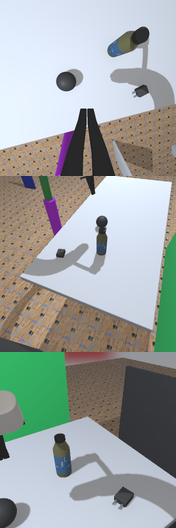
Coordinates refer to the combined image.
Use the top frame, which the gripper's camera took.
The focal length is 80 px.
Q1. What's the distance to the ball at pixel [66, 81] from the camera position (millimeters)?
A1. 244 millimeters

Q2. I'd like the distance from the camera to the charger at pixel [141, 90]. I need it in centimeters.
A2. 33.2 centimeters

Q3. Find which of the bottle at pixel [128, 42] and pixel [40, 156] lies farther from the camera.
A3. pixel [40, 156]

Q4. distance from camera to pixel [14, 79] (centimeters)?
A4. 28.5 centimeters

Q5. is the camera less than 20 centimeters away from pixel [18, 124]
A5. no

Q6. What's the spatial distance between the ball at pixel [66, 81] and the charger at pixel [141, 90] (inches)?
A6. 11.6 inches

